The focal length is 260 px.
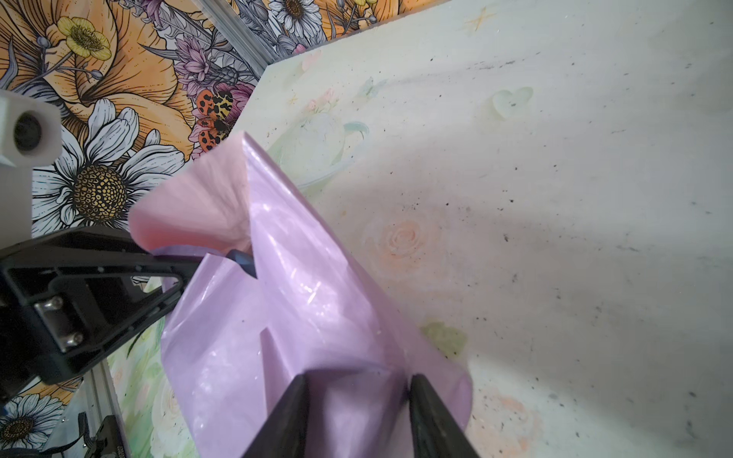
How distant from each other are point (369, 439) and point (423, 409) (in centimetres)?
2.1

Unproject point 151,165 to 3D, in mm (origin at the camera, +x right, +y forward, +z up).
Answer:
(-454, 560, 159)

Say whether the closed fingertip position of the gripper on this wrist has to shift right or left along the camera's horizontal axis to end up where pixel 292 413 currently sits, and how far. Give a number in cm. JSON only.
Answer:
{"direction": "left", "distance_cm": 1.8}

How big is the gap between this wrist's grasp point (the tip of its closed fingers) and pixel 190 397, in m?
0.09

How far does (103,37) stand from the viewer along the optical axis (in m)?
0.47

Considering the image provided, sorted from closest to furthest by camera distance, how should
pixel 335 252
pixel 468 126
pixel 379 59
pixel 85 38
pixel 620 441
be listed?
pixel 335 252 → pixel 620 441 → pixel 468 126 → pixel 379 59 → pixel 85 38

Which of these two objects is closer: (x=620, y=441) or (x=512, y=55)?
(x=620, y=441)

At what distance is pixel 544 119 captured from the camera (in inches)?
8.69

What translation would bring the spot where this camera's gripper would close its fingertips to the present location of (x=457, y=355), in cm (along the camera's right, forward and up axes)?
(7.4, 9.6, -2.8)

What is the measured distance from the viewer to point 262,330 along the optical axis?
0.12 m

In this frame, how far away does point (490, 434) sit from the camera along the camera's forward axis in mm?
164

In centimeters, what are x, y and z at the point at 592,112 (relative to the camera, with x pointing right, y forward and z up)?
(18.4, 20.2, 9.7)

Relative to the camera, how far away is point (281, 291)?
0.09m

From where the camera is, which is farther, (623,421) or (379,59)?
(379,59)

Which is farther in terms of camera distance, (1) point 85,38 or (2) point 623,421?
(1) point 85,38

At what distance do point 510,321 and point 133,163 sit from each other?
713 mm

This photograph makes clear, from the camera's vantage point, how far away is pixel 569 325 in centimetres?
16.4

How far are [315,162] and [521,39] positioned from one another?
0.27 metres

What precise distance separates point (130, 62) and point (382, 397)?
0.73 m

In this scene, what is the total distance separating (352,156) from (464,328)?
0.24m

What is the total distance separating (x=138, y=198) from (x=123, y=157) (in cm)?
8.0

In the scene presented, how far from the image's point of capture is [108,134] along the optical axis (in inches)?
19.73

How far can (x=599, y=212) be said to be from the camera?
0.18 metres

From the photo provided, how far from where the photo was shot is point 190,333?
13.1 cm

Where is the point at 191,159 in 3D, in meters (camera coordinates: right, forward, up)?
(-0.403, 0.613, 0.187)

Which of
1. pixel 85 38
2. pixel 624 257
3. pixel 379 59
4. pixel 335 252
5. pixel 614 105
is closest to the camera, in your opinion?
pixel 335 252

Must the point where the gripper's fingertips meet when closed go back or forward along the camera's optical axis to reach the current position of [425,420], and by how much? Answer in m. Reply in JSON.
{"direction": "back", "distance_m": 0.022}
